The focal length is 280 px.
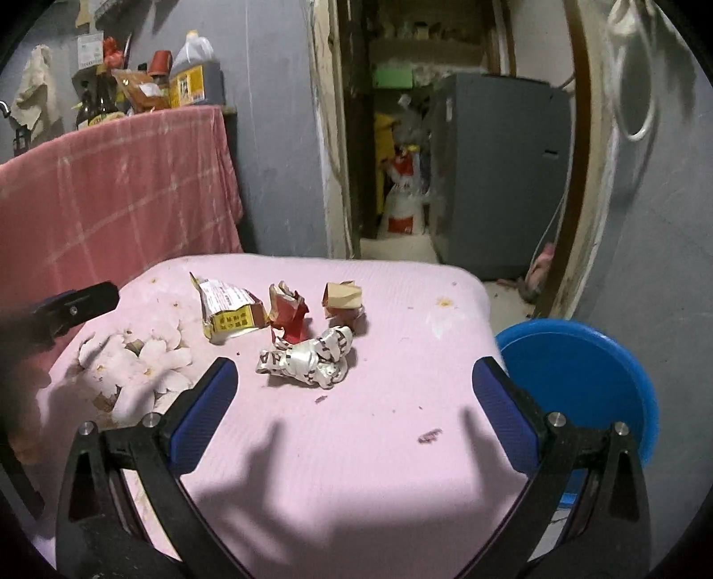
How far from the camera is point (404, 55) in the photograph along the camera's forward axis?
1.28m

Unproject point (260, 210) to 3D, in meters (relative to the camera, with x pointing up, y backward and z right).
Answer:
(0.188, -0.674, -0.239)

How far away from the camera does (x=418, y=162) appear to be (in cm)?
139.9

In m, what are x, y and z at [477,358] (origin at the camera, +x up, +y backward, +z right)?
(-0.052, -0.169, 0.086)

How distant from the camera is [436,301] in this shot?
22.3 cm

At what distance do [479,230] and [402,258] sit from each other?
447 mm

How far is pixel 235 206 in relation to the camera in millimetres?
588

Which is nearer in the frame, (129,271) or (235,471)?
(235,471)

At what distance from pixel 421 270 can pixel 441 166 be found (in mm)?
994

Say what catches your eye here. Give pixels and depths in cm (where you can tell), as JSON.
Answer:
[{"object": "folded tan-and-red carton scrap", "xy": [343, 301], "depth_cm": 17.8}, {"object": "blue plastic bin", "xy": [579, 383]}, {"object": "crumpled red wrapper", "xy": [290, 316], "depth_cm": 19.3}, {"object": "crushed silver-and-white foil wrapper", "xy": [312, 361], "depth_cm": 15.8}, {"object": "torn yellow packet", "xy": [230, 314], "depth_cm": 20.8}]

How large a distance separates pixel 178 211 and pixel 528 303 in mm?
1189

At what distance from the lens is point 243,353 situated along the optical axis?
0.647ft

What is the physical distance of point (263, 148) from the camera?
0.58m

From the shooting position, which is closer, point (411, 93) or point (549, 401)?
point (549, 401)

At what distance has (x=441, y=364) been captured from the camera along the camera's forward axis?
0.550 ft

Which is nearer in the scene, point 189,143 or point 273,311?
point 273,311

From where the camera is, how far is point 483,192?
877 mm

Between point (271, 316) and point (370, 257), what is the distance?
118.0 centimetres
